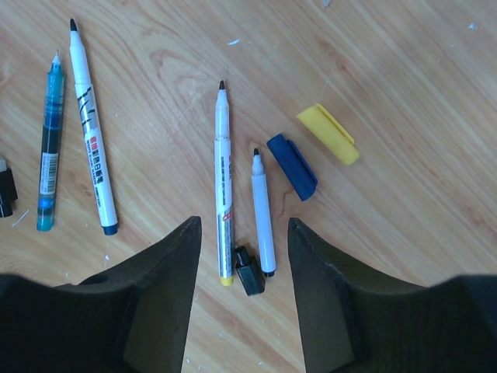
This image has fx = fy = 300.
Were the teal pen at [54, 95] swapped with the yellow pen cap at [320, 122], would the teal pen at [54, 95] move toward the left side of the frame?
no
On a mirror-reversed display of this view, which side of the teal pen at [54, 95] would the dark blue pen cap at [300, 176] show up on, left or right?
left
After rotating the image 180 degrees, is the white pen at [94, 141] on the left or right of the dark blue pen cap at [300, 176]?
right
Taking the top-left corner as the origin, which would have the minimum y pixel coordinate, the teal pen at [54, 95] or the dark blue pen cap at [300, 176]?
the teal pen
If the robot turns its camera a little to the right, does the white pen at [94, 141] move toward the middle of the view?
no
